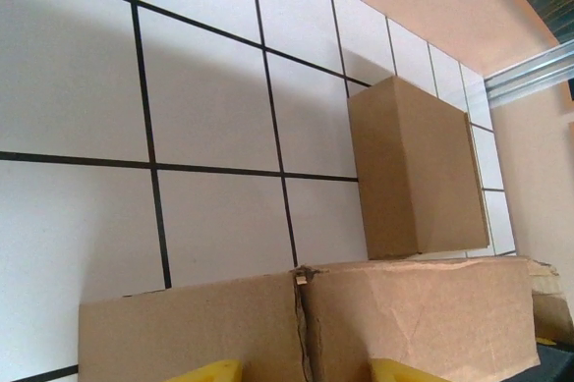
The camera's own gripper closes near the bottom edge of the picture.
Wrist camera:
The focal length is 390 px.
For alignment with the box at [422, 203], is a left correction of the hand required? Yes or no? No
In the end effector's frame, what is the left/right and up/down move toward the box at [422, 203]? Right by 10 cm, then down by 5 cm
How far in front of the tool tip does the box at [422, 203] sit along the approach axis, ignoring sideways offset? 24 cm
